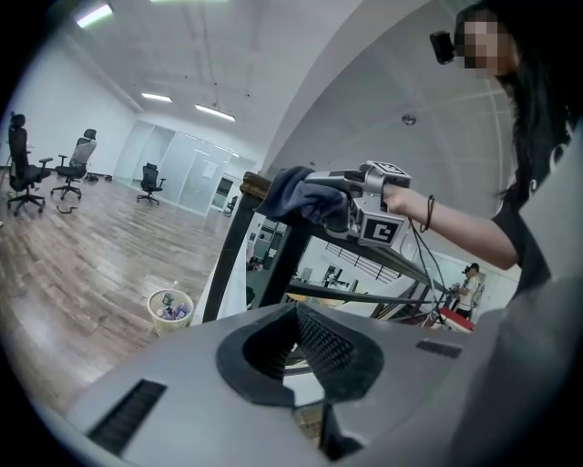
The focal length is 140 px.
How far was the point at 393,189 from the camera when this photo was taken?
0.648ft

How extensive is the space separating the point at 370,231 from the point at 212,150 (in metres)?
5.807

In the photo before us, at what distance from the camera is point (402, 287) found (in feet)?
12.351

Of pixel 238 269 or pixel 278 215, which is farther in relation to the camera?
pixel 238 269

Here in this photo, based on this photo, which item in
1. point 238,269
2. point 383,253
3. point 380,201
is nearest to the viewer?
point 380,201

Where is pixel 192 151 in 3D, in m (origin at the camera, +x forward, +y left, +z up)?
(3.784, 3.633, 2.910)

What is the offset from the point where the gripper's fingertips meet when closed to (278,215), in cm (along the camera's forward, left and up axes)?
(17.6, 4.3, 9.1)

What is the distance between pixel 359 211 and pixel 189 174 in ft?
18.614

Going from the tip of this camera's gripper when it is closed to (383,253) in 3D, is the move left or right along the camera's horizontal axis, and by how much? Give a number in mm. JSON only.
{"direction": "right", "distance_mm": 373}

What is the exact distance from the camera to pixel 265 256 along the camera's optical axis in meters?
9.178

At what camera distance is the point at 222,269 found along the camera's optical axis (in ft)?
1.091

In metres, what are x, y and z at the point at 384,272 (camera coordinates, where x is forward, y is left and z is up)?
(5.925, -4.403, -1.892)

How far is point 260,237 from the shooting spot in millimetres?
8929

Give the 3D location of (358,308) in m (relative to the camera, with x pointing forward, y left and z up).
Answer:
(3.125, -1.642, -1.947)

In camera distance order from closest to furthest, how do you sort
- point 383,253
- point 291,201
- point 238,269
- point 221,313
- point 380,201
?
1. point 380,201
2. point 291,201
3. point 383,253
4. point 221,313
5. point 238,269

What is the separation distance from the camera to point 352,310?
3029 mm

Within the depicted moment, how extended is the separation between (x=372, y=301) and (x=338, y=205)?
652 millimetres

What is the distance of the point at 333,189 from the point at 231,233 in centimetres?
25.3

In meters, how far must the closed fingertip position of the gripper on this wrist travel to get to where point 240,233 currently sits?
0.260

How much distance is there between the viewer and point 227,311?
3.332 ft

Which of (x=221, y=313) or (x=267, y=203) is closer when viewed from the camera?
(x=267, y=203)

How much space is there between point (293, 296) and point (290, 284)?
626.6 centimetres

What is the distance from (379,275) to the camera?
6.090 m

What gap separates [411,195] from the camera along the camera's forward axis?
18.6 centimetres

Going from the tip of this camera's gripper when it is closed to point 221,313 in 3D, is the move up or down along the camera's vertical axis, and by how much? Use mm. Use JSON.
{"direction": "down", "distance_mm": 605}

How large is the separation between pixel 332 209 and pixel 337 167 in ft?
16.144

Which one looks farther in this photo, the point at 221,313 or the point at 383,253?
the point at 221,313
